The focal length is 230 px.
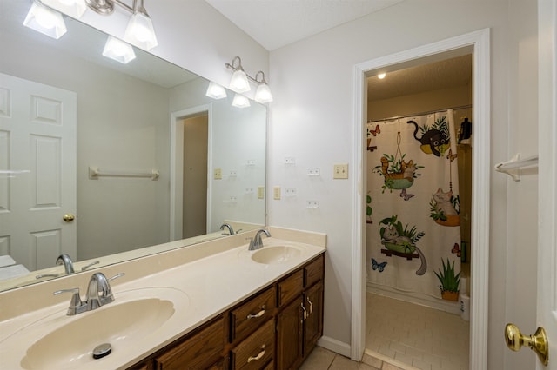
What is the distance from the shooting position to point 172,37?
1.32 metres

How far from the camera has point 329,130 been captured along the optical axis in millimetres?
1741

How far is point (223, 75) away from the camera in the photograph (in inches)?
64.7

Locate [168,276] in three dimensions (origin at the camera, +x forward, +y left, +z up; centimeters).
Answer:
(118, 58, -48)

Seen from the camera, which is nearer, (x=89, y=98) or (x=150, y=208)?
(x=89, y=98)

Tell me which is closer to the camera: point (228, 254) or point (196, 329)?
point (196, 329)

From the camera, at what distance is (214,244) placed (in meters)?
1.55

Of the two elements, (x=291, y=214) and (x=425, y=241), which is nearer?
(x=291, y=214)

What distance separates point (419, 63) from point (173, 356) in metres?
2.00

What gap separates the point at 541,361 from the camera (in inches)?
18.7

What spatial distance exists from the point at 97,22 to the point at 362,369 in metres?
2.51

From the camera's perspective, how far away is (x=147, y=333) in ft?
2.89

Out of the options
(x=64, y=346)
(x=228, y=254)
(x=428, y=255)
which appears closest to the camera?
(x=64, y=346)

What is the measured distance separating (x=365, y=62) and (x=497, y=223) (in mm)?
1270

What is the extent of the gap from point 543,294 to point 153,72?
1.70 m

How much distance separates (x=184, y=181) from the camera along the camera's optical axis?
1.45 metres

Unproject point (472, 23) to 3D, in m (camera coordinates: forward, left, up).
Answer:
(1.28, -1.09, 0.91)

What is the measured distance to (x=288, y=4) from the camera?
4.94ft

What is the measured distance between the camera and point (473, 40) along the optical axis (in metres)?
1.26

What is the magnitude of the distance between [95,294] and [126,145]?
70cm

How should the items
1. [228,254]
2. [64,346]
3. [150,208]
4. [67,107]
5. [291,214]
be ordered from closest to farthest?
[64,346] < [67,107] < [150,208] < [228,254] < [291,214]

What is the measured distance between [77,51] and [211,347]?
137 cm

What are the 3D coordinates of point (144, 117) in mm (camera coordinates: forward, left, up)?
(1236, 734, 368)
